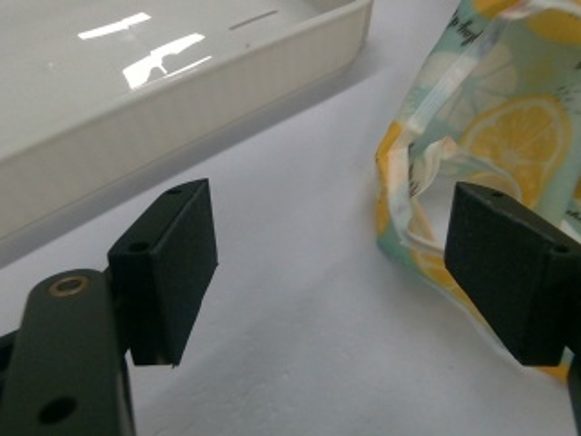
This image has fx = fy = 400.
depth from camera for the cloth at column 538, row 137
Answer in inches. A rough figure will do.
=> Around 6 in.
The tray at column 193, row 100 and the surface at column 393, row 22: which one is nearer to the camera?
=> The tray at column 193, row 100 sits closer.
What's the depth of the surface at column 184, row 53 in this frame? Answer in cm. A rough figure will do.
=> The surface at column 184, row 53 sits about 23 cm away.
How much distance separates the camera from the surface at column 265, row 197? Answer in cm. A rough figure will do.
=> It's 18 cm away.
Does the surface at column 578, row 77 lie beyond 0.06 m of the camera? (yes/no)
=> yes
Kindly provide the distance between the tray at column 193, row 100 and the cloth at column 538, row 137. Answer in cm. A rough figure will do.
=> Around 14 cm, point to point.
